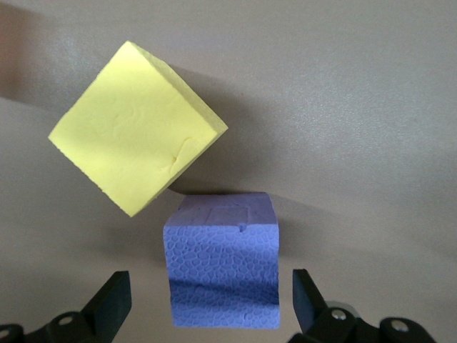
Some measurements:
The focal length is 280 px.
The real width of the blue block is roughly 0.056 metres.
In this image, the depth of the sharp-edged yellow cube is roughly 0.130 metres.
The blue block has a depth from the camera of 0.136 metres.
